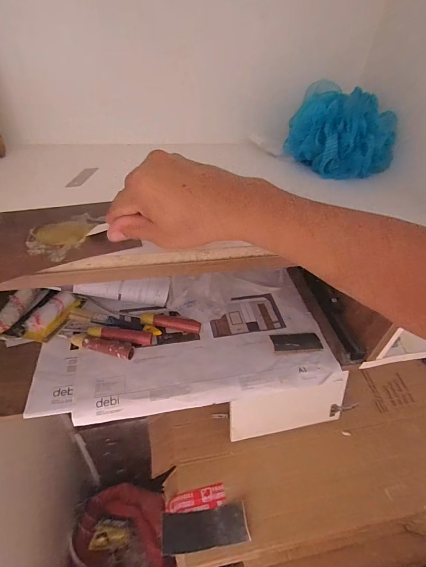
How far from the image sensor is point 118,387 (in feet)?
1.75

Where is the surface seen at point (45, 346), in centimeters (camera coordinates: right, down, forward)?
(-30.9, 11.7, 57.1)

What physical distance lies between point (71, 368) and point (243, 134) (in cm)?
60.2

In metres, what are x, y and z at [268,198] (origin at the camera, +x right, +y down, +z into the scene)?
(0.044, -0.068, 0.248)

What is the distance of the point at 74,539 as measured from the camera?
121.6 centimetres

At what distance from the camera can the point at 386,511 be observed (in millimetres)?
944

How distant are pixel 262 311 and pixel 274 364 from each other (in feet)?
0.45

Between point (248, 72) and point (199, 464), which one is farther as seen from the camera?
point (199, 464)

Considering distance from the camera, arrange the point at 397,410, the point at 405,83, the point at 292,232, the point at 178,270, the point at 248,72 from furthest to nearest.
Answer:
1. the point at 397,410
2. the point at 248,72
3. the point at 405,83
4. the point at 178,270
5. the point at 292,232

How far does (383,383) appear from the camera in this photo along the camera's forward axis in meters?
1.24

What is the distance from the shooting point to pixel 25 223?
1.147 feet

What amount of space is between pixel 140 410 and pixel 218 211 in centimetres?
40.1

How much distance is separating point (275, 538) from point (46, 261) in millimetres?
1051

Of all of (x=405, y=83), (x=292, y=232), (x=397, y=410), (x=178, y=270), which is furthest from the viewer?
(x=397, y=410)

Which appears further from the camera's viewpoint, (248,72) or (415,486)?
(415,486)

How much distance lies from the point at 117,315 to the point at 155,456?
2.326ft

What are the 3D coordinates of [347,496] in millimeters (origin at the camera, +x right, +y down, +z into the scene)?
(430, 681, 990)

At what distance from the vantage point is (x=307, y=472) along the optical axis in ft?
3.40

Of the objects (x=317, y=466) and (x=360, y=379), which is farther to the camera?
(x=360, y=379)

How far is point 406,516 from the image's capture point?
0.93m

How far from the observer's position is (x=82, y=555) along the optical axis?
3.942 ft

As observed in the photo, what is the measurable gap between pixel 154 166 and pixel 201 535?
954mm

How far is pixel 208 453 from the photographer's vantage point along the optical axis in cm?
103.7
